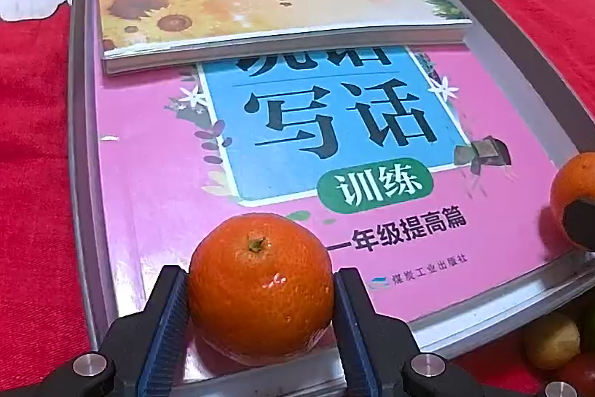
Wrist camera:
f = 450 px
Does the orange mandarin span less than 3.5 inches in width? yes
Someone wants to drag the orange mandarin to the grey metal tray at pixel (76, 73). Do they drag it right or left in the picture? left
In the image, going from the orange mandarin to the grey metal tray at pixel (76, 73), is the direction up or down? up
Does the orange mandarin lie farther from the camera than the grey metal tray at pixel (76, 73), or closer to it? closer
